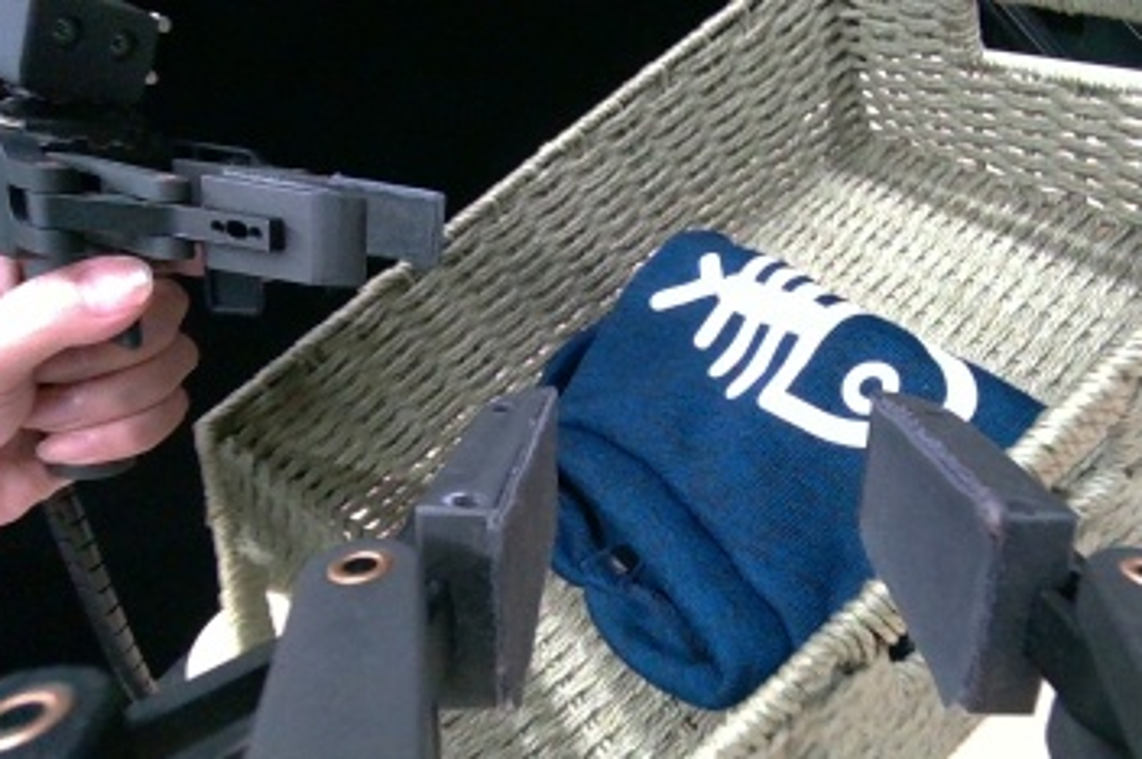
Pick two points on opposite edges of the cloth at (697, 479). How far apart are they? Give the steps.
Physical size ≈ 15.0 cm
Endpoints: (584, 591), (864, 316)
Apparent size = √((864 − 584)² + (591 − 316)²) = 392 px
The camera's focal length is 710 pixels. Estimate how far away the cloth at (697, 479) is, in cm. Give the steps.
Distance = focal length × physical size / apparent size = 710 × 15.0 / 392 = 27.2 cm
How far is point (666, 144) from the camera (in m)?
0.36
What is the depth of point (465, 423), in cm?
37.5
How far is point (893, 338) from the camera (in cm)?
26.5
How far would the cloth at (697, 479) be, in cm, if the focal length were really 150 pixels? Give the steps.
Distance = focal length × physical size / apparent size = 150 × 15.0 / 392 = 5.7 cm
